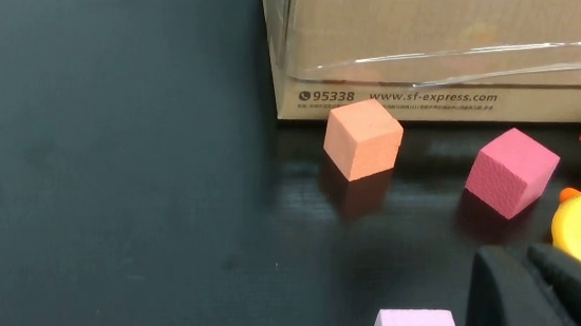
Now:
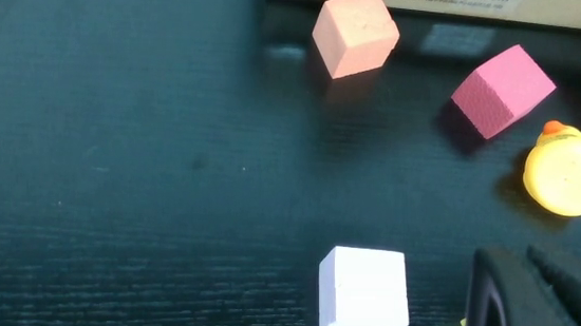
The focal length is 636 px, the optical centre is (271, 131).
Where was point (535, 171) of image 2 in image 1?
[563, 235]
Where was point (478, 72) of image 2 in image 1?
[483, 152]
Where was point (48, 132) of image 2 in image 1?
[83, 249]
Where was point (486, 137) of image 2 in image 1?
[508, 217]
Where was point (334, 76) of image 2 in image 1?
[350, 178]
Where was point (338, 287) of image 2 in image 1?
out of view
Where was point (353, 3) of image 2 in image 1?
[356, 109]
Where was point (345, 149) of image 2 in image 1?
[373, 238]
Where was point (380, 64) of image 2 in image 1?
[392, 165]
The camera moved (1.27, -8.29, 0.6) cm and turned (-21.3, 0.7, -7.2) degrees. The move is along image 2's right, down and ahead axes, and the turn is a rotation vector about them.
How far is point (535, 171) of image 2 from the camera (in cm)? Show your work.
In image 1: (563, 235)
Lens distortion: small
Without the rotation = (563, 235) rotated by (21.3, -0.7, 7.2) degrees = (553, 32)
Parallax in y = 32 - 171 = -139 px
Pixels from centre = 32 - 131 = -99 px
Depth = (focal length × move down - pixels from centre × move ahead) / parallax = (636 × (-8.29) - (-99) × 0.6) / (-139) = (-5272.44 - (-59.4)) / (-139) = -5213.04 / (-139) = 37.5 cm
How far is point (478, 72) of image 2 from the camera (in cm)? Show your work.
In image 1: (483, 152)
Lens distortion: small
Without the rotation = (483, 152) rotated by (21.3, -0.7, 7.2) degrees = (496, -64)
Parallax in y = -64 - 72 = -136 px
Pixels from centre = -64 - 131 = -195 px
Depth = (focal length × move down - pixels from centre × move ahead) / parallax = (636 × (-8.29) - (-195) × 0.6) / (-136) = (-5272.44 - (-117)) / (-136) = -5155.44 / (-136) = 37.9 cm
